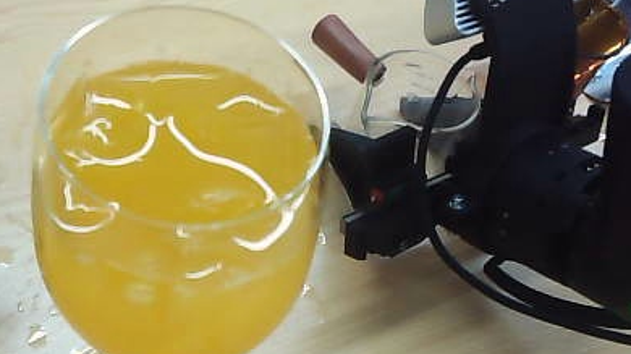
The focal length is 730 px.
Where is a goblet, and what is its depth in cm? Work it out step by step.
Pixel: (177, 207)
Edge pixels: (33, 234), (310, 262)
Size in pixels = √((310 − 33)² + (262 − 234)²) = 278 px
Actual size ≈ 7.1 cm
Depth = focal length × actual size ÷ size in pixels = 730 × 7.1 ÷ 278 = 18.6 cm
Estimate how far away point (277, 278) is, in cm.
18.2
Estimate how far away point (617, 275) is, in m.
0.27
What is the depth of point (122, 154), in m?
0.18
